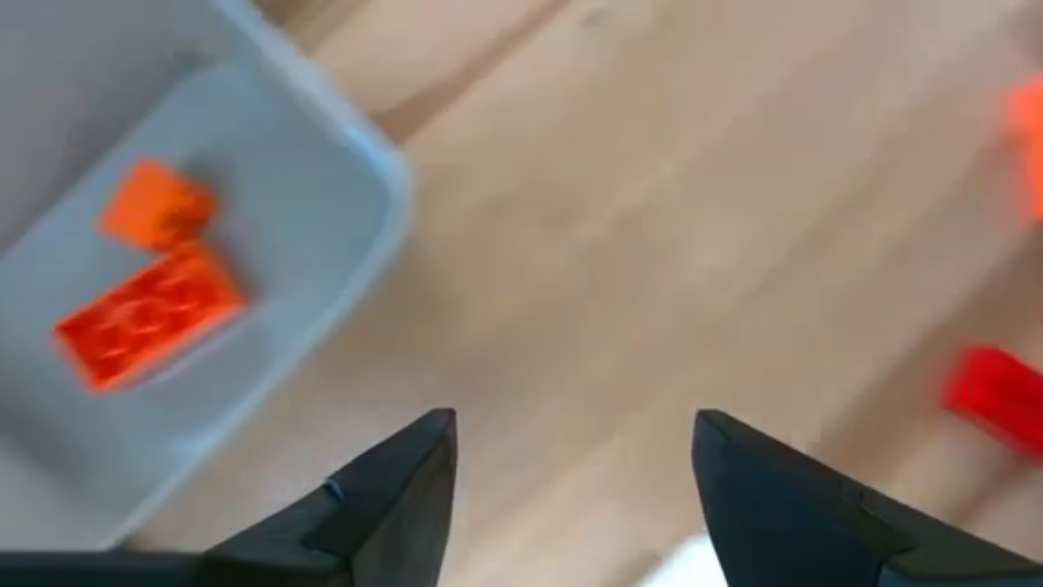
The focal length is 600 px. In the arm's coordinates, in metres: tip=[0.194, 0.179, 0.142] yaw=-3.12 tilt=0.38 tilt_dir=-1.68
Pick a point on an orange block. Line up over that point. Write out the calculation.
Orange block: pixel (181, 297)
Going straight down, the gripper lands at: (535, 390)
Offset right in the image ~ -0.143 m
Offset up in the image ~ 0.039 m
Image right, in the arm's axes = (cos(yaw), sin(yaw)) = (cos(-3.12), sin(-3.12)) = (-1.000, -0.022)
Image up, in the arm's axes = (-sin(yaw), cos(yaw)) = (0.022, -1.000)
Move = offset right * image right + offset up * image up = -0.143 * (-1.000, -0.022) + 0.039 * (0.022, -1.000) = (0.144, -0.036) m
New position = tip + move = (0.194, 0.179) + (0.144, -0.036) = (0.338, 0.143) m
Distance to move = sqrt(0.144**2 + (-0.036)**2) = 0.148 m
Lined up before moving (within 0.02 m)? 0.148 >= 0.02, so no
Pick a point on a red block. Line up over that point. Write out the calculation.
Red block: pixel (1038, 414)
Going straight down, the gripper lands at: (535, 390)
Offset right in the image ~ 0.226 m
Offset up in the image ~ -0.011 m
Image right, in the arm's axes = (cos(yaw), sin(yaw)) = (cos(-3.12), sin(-3.12)) = (-1.000, -0.022)
Image up, in the arm's axes = (-sin(yaw), cos(yaw)) = (0.022, -1.000)
Move = offset right * image right + offset up * image up = 0.226 * (-1.000, -0.022) + (-0.011) * (0.022, -1.000) = (-0.226, 0.006) m
New position = tip + move = (0.194, 0.179) + (-0.226, 0.006) = (-0.032, 0.185) m
Distance to move = sqrt((-0.226)**2 + 0.006**2) = 0.226 m
Lined up before moving (within 0.02 m)? 0.226 >= 0.02, so no
